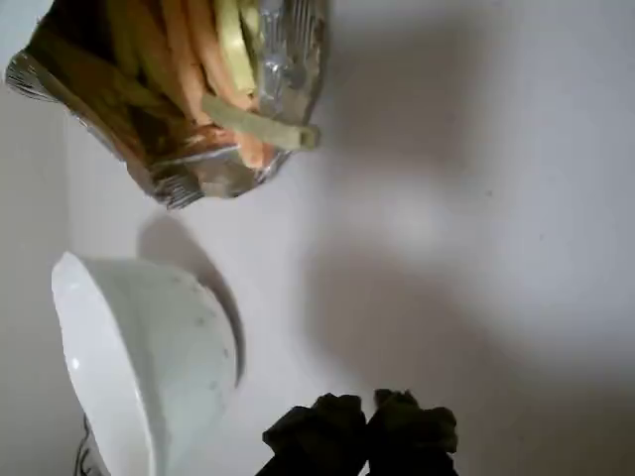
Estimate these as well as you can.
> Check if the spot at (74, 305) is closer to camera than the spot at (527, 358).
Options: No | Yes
No
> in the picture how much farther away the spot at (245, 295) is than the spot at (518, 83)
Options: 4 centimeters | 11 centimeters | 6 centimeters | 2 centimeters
11 centimeters
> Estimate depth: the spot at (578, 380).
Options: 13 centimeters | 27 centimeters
13 centimeters
